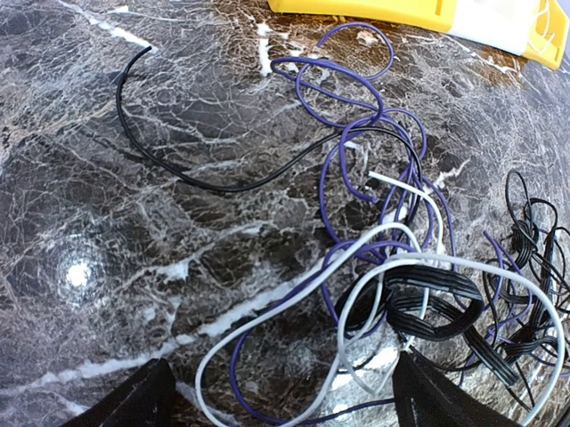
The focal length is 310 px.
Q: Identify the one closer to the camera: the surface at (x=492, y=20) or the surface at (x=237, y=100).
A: the surface at (x=237, y=100)
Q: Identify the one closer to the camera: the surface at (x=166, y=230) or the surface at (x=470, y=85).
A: the surface at (x=166, y=230)
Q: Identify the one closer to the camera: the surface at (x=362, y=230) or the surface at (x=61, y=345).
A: the surface at (x=61, y=345)
